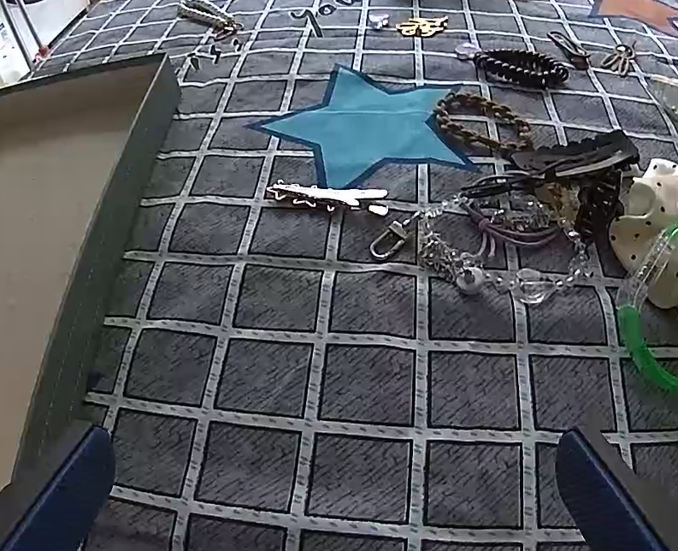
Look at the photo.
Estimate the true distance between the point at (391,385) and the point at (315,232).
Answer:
8.9cm.
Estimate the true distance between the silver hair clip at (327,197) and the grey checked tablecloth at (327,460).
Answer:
13.4cm.
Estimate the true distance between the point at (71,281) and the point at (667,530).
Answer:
22.0cm.
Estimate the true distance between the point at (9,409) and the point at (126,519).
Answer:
8.4cm.
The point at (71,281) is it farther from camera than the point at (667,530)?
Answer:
Yes.
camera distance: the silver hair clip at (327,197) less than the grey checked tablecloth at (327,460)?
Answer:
No.
